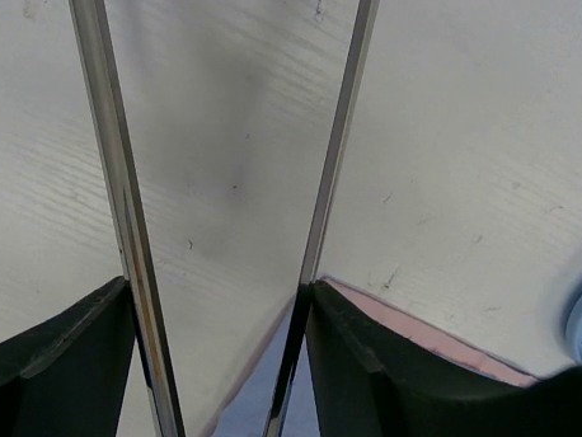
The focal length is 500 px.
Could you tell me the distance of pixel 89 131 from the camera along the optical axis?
19.5cm

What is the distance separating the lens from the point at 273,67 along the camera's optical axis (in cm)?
19.8

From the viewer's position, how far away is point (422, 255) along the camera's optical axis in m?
0.241

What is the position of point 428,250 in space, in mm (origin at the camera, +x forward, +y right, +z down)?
(241, 64, 15)

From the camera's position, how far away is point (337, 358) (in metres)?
0.104

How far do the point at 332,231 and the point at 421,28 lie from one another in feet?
0.299

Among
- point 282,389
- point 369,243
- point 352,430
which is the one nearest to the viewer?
point 352,430

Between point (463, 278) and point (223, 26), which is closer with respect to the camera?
point (223, 26)

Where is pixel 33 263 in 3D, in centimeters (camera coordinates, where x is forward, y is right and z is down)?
(21.1, -11.5, 2.0)

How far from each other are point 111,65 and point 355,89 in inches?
3.84

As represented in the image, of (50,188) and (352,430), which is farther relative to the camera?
(50,188)

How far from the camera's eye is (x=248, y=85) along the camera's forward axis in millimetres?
199

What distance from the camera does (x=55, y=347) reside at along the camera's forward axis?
87 millimetres

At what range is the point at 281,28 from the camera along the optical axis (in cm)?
19.4

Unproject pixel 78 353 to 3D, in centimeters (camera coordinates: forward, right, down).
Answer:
(9.3, -4.2, 2.7)

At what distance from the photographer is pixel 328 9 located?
0.194 metres

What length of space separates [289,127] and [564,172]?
0.129 meters

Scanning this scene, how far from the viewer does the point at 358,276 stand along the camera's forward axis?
240 mm

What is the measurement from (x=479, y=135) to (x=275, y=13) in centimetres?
10.2

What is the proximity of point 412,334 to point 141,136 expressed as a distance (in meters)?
0.164

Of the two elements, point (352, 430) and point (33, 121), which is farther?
point (33, 121)

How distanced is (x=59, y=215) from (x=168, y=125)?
0.062 meters

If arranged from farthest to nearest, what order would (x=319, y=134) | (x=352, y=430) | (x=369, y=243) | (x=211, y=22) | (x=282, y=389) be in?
(x=282, y=389) > (x=369, y=243) > (x=319, y=134) > (x=211, y=22) > (x=352, y=430)
